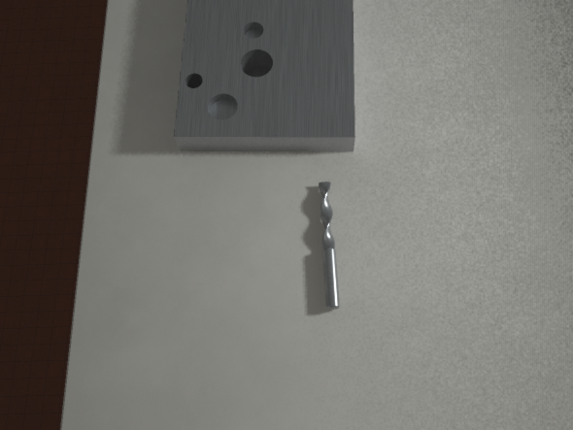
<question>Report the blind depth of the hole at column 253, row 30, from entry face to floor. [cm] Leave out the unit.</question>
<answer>0.9</answer>
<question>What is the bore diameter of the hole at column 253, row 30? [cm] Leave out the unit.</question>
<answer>1.7</answer>
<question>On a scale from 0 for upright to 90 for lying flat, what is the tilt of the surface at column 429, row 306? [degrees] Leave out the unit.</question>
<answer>90</answer>
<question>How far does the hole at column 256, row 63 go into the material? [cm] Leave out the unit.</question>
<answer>2.3</answer>
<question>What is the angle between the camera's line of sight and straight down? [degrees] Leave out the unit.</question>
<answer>21</answer>
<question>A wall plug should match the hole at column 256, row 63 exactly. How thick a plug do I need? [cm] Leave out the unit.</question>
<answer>2.7</answer>
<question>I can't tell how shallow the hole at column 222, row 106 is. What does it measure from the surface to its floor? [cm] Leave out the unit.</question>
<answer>0.8</answer>
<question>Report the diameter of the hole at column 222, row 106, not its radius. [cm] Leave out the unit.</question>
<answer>2.4</answer>
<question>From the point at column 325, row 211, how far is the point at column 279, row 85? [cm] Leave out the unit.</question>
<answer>11.2</answer>
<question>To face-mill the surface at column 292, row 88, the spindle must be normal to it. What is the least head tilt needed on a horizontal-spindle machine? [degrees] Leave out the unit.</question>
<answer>90</answer>
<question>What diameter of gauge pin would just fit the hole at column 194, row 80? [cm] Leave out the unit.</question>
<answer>1.4</answer>
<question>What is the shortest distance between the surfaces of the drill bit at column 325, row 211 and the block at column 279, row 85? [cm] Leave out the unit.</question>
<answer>3.1</answer>
